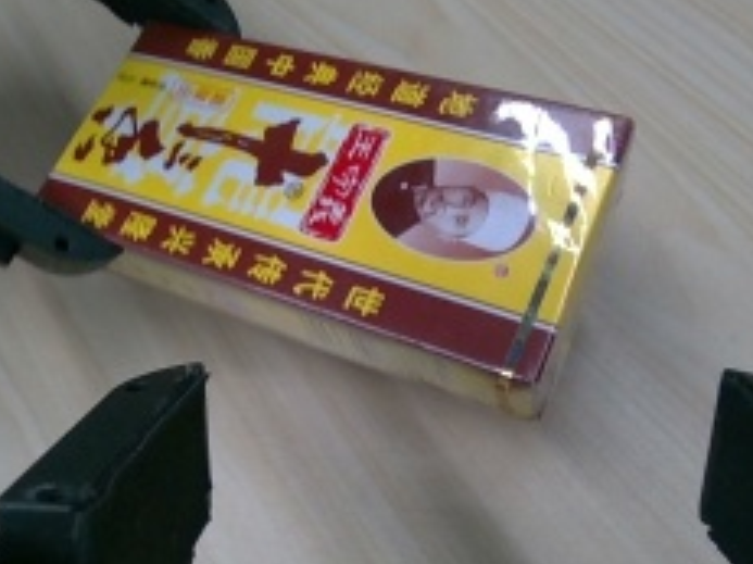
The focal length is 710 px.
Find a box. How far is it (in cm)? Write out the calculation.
Location: (360, 200)
Edges: (283, 335), (371, 65)
Size in pixels = sqrt((371 - 283)^2 + (335 - 65)^2) = 284 px
Real size ≈ 6.1 cm
Distance from the camera = focal length * real size / size in pixels = 710 * 6.1 / 284 = 15.2 cm
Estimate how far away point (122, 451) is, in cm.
7.2
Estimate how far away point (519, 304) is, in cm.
12.7
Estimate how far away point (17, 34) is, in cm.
26.1
